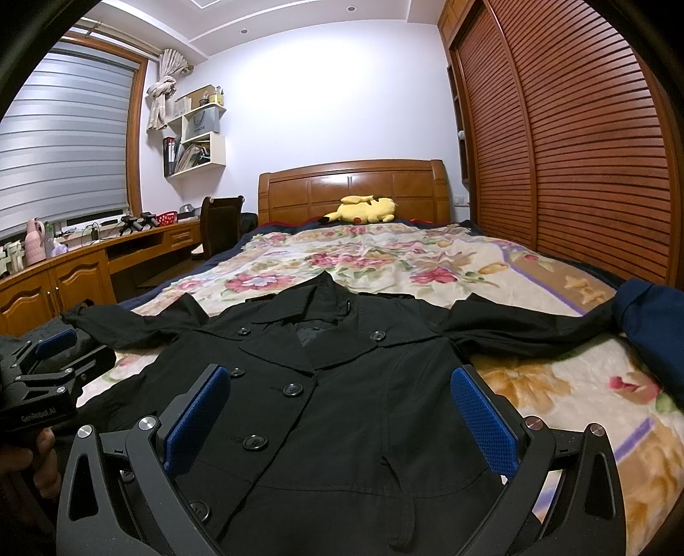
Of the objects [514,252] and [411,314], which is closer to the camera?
[411,314]

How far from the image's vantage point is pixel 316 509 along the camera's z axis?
0.137 metres

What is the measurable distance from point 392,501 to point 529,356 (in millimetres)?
272

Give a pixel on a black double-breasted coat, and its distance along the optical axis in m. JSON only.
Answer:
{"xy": [334, 385], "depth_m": 0.303}

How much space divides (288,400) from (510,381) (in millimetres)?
265

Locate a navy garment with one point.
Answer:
(654, 324)

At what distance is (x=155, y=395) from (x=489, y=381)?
1.380 ft

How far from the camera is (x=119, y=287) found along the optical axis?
3.545 ft

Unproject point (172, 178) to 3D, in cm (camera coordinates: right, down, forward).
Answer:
(-147.5, -97.2, 184.1)

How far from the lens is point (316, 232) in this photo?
1.594 metres

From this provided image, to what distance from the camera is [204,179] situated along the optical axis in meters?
1.995

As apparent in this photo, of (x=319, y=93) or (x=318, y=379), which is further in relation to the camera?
(x=319, y=93)

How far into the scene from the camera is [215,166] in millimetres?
1878

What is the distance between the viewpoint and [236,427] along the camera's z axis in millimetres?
228

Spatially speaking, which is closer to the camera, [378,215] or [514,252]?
[514,252]

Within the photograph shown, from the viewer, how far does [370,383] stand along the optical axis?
0.296m

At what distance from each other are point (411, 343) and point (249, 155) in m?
2.120

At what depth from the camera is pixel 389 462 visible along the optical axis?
0.177 meters

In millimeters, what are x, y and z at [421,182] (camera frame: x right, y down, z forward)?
(584, -776, 1768)
